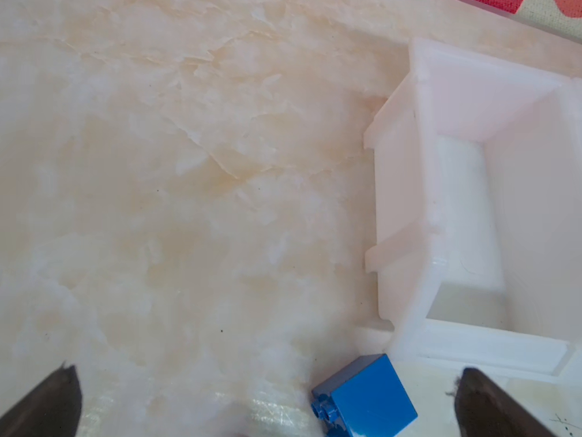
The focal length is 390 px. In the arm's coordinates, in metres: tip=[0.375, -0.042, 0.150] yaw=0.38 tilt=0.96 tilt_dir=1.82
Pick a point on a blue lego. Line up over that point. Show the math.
Blue lego: at (361, 404)
Where the gripper would land: (213, 385)
Gap right in the image: about 0.073 m
Gap up in the image: about -0.009 m
Image right, in the arm's axes = (cos(yaw), sin(yaw)) = (cos(0.38), sin(0.38)) = (0.929, 0.371)
Image up, in the arm's axes = (-sin(yaw), cos(yaw)) = (-0.371, 0.929)
Move = gap right * image right + gap up * image up = 0.073 * (0.929, 0.371) + (-0.009) * (-0.371, 0.929) = (0.071, 0.019) m
Target = tip + move = (0.375, -0.042) + (0.071, 0.019) = (0.446, -0.023) m
Length of the move = sqrt(0.071^2 + 0.019^2) = 0.073 m
Lined up before the move (within 0.02 m)? 0.073 >= 0.02, so no
